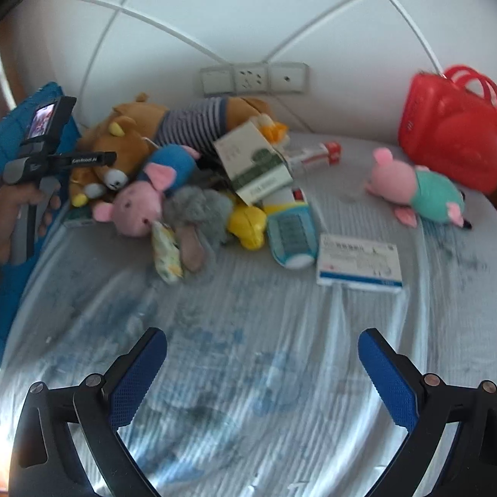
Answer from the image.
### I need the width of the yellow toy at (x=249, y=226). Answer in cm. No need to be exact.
Approximately 5 centimeters.

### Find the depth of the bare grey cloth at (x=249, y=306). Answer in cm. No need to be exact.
30 centimeters from the camera.

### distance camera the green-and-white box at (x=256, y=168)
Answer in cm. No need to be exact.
It's roughly 31 centimeters from the lens.

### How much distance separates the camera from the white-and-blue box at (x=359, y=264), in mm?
Its depth is about 301 millimeters.

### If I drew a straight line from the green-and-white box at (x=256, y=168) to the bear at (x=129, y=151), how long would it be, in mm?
Straight line: 229 millimeters.

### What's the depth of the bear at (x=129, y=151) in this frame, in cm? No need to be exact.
33 centimeters or so.

